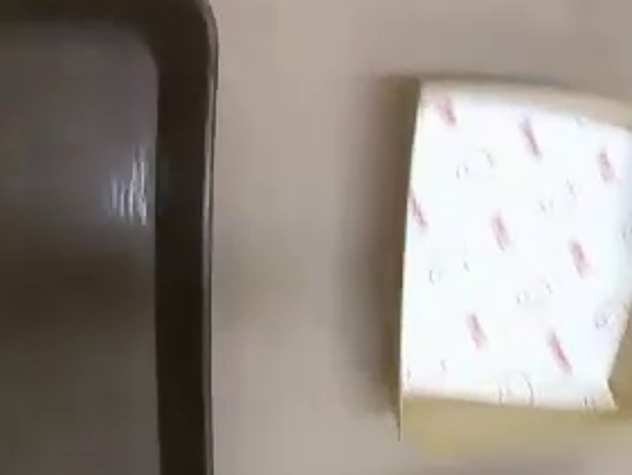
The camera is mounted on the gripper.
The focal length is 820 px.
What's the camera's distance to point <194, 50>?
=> 28.9cm
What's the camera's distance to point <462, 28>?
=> 34.1cm
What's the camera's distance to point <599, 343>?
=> 38.0cm
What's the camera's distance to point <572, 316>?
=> 37.3cm
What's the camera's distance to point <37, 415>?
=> 30.6cm
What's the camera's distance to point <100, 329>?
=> 30.9cm
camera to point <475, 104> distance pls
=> 34.3cm
